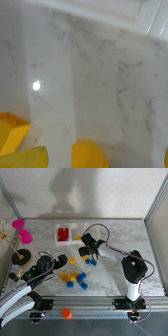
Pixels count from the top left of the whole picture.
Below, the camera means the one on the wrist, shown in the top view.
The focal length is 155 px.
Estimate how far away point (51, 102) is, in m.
0.177
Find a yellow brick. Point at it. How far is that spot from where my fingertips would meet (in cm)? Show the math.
Where the fingertips would meet: pixel (106, 155), depth ≈ 9.3 cm
Yellow brick: pixel (86, 160), depth ≈ 14.0 cm
Ahead = object depth - fingertip depth = 14.0 - 9.3 = 4.7 cm
Right of the fingertips ≈ -1.7 cm
Down from the fingertips ≈ 2.3 cm
Straight-line distance = sqrt(ahead^2 + right^2 + down^2) = sqrt(4.7^2 + (-1.7)^2 + 2.3^2) = 5.5 cm
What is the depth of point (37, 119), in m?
0.177
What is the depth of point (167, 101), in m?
0.171
